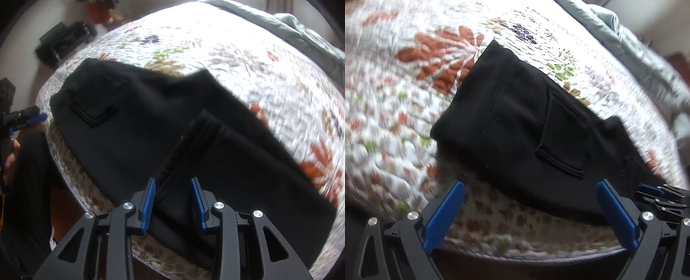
[request] Roughly how far is the rumpled grey duvet at (637, 49) from the surface at (456, 49) in the actual scene (millimeters)?
[reply] 1159 millimetres.
[request] depth of the surface at (465, 129)
Answer in millimeters.
[reply] 131 millimetres.
[request] Is it the case that the rumpled grey duvet at (637, 49) lies farther from the camera than the surface at (456, 49)? Write 1 for yes and 0 for no.
[reply] 1
